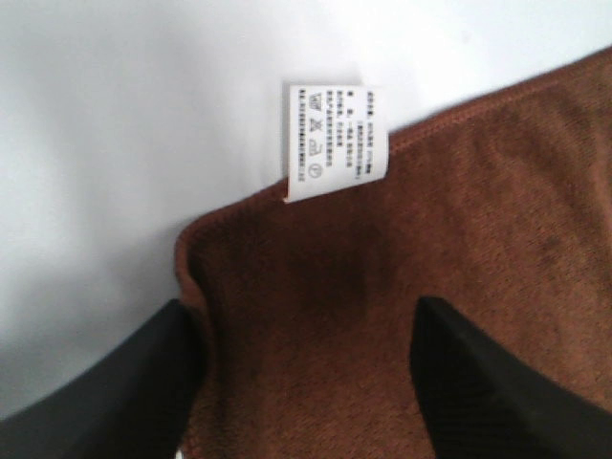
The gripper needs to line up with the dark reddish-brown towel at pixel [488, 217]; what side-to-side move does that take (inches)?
2.4 in to the right to line up with the dark reddish-brown towel at pixel [488, 217].
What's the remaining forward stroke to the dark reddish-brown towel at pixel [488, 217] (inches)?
1.6 in from the fingertips.
